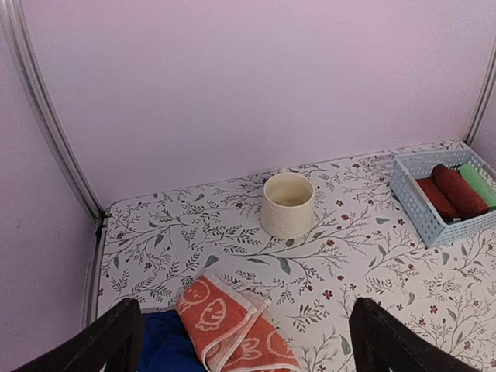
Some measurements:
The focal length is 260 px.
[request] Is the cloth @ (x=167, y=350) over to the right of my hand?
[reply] No
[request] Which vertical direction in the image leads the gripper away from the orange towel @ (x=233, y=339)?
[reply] Up
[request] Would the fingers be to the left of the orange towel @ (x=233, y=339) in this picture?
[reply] No
